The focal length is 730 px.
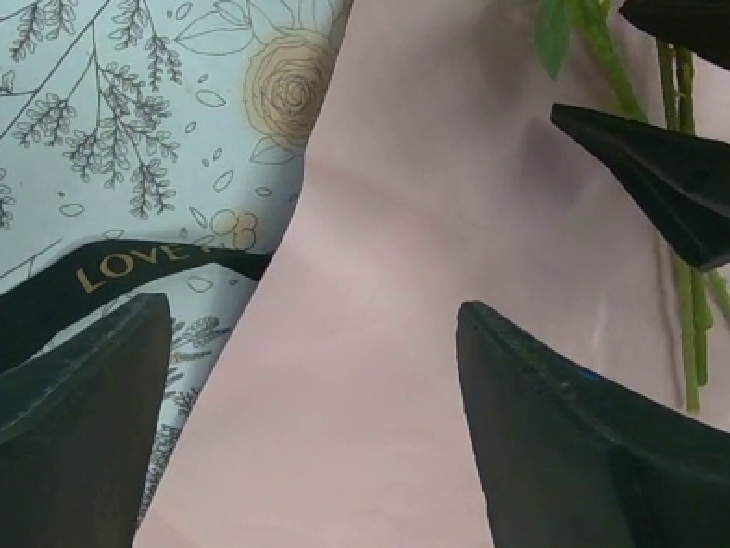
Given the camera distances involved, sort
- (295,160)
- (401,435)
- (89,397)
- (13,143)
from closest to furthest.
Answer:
1. (89,397)
2. (13,143)
3. (295,160)
4. (401,435)

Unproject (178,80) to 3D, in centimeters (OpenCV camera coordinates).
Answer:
(-5.9, -6.2, 22.5)

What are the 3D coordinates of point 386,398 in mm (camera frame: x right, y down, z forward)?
(8, 49, 292)

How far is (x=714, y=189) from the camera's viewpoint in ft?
0.680

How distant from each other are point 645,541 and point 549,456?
26 mm

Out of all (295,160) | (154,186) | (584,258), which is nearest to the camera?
(154,186)

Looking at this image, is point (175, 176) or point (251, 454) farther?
point (251, 454)

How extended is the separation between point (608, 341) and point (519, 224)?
0.273 ft

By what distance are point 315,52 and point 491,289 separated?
12.1 cm

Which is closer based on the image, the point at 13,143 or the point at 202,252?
the point at 13,143

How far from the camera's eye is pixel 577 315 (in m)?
0.330

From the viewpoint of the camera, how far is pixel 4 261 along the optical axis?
0.706 feet

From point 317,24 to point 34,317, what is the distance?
0.433 ft

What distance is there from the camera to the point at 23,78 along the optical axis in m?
0.204

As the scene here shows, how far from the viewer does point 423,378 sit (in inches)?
11.72

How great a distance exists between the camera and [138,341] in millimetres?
125

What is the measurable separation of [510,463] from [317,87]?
168mm

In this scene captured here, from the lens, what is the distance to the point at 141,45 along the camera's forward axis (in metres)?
0.217

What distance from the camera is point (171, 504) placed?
0.262m

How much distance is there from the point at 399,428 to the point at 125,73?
0.173m

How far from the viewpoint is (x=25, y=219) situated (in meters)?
0.215

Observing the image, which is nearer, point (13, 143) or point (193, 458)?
point (13, 143)

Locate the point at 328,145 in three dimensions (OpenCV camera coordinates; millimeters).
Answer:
(-12, -44, 245)
